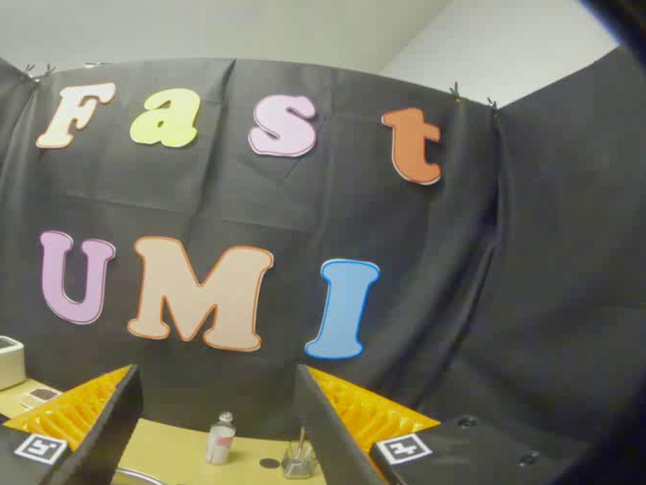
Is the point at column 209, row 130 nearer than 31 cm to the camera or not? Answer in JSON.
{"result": false}
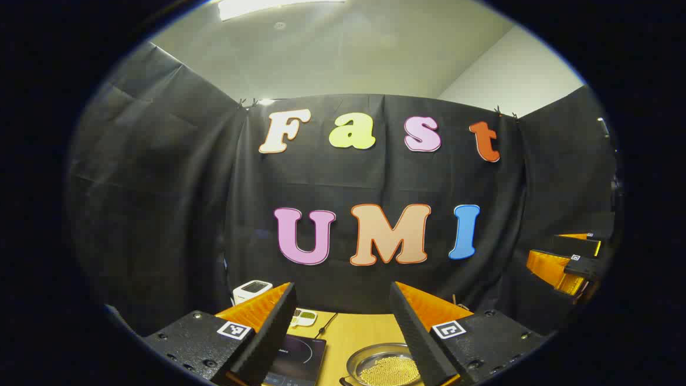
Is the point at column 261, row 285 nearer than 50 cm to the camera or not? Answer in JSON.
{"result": false}
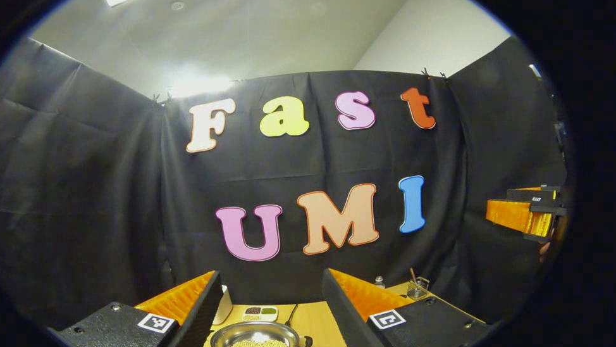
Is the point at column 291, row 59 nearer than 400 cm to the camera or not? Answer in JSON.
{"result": true}
